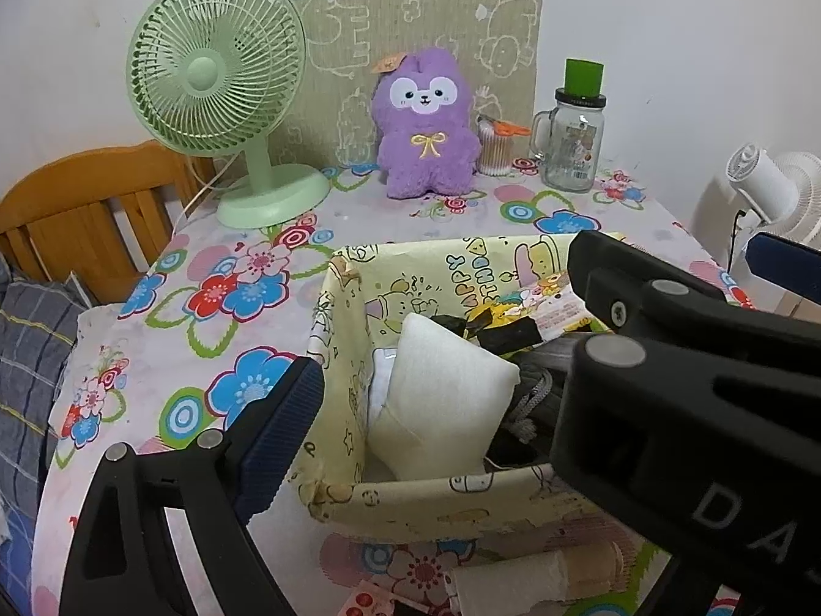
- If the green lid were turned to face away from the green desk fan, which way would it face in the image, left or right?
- right
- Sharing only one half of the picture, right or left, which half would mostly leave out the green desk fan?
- right
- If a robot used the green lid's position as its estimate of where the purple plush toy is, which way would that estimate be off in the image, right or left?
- right
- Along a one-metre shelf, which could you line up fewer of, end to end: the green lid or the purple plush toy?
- the purple plush toy
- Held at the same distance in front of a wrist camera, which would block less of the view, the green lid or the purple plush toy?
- the green lid
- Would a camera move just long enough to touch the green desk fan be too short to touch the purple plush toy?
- yes
